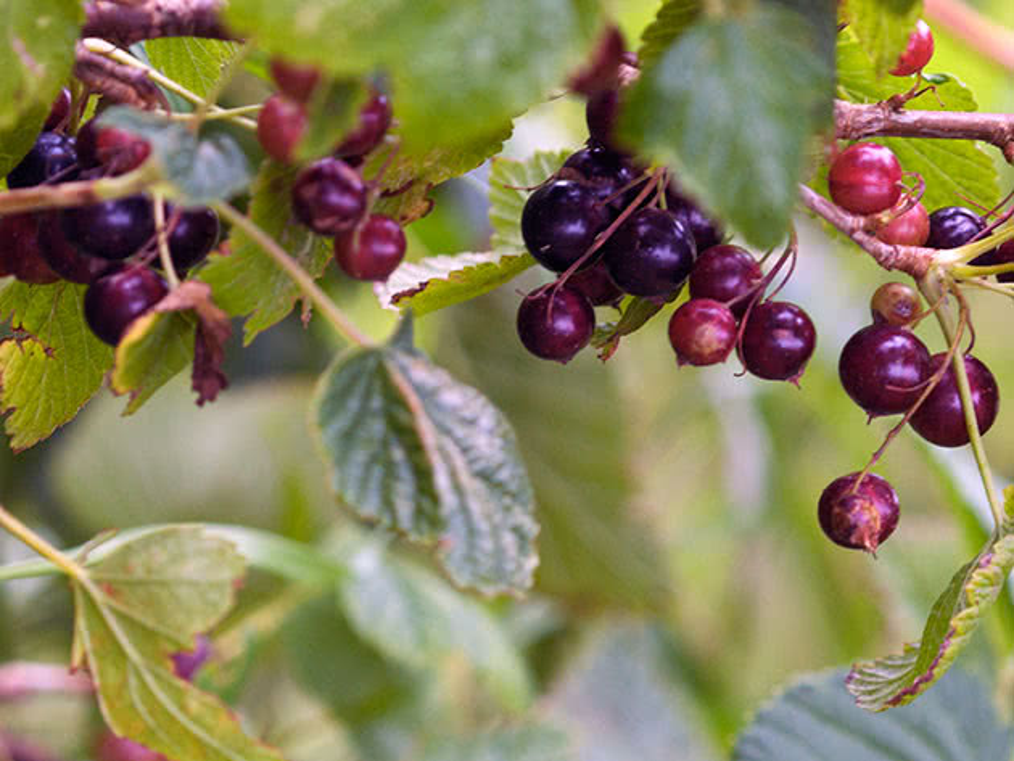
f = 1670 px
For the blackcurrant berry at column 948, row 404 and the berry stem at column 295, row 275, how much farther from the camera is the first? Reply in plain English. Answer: About 1.1 inches.
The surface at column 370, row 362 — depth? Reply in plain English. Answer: The depth is 7.4 inches.
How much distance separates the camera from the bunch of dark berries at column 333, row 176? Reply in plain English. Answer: Somewhere near 7.3 inches.
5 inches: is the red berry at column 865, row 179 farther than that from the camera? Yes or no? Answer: Yes
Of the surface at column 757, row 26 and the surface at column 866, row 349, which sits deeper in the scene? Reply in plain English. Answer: The surface at column 866, row 349, it's more distant.
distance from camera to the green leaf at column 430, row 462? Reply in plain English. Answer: Estimated at 7.3 inches.
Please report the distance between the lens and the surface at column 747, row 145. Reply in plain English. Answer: Estimated at 6.6 inches.
